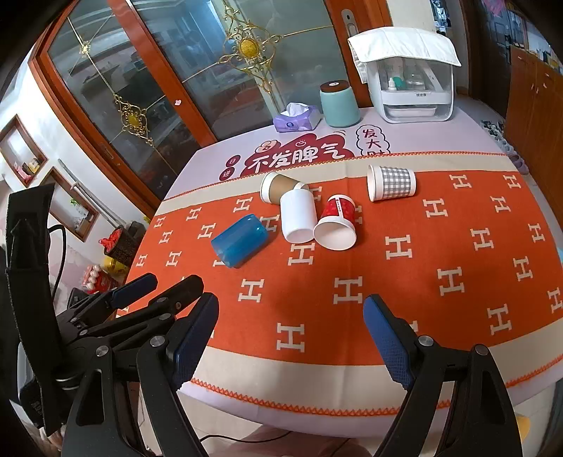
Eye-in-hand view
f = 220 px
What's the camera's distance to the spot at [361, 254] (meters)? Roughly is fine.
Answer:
0.36 meters
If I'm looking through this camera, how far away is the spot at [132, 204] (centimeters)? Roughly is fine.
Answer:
126 centimeters
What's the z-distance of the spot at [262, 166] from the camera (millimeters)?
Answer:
608 millimeters
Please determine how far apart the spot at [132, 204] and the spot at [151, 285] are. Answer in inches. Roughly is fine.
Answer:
60 inches
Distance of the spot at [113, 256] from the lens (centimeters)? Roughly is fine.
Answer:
118 centimeters
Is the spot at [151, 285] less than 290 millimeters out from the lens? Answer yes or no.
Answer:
yes
